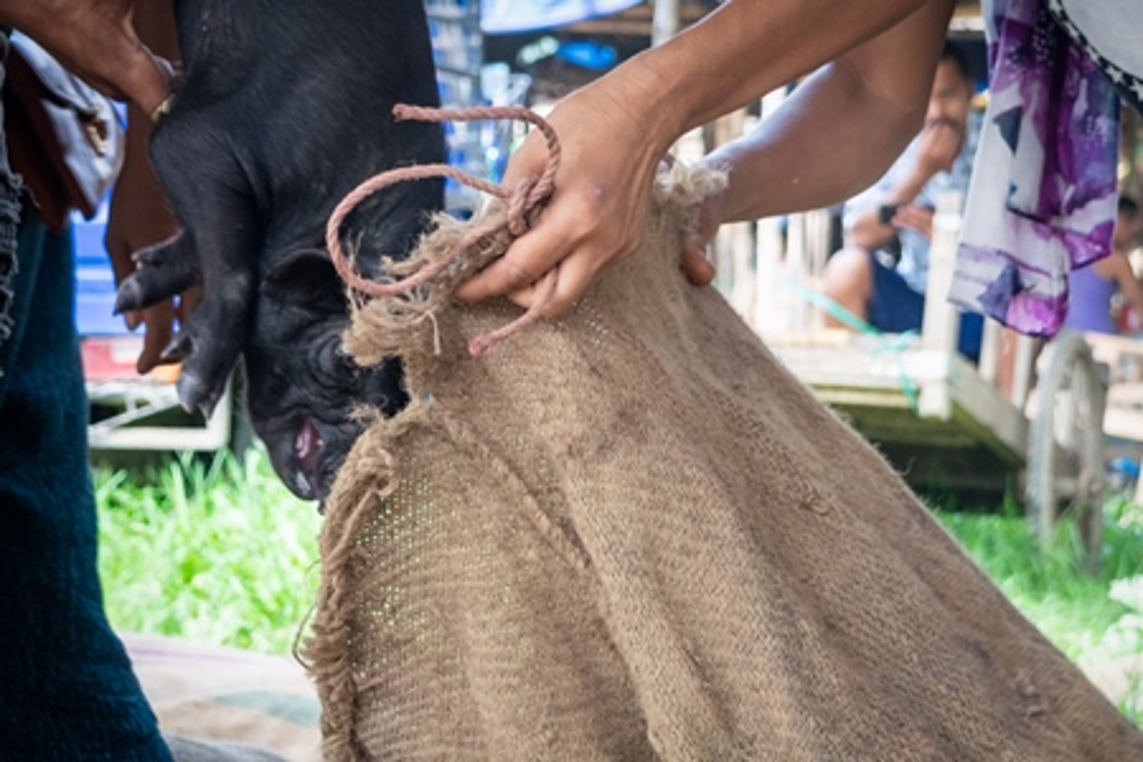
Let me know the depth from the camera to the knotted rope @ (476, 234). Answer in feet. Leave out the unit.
6
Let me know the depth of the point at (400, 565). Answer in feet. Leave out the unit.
6
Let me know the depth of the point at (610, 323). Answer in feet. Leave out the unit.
6
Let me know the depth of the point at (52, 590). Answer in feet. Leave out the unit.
8
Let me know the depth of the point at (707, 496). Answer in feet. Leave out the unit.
6
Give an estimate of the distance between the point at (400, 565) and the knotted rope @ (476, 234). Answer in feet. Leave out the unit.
1
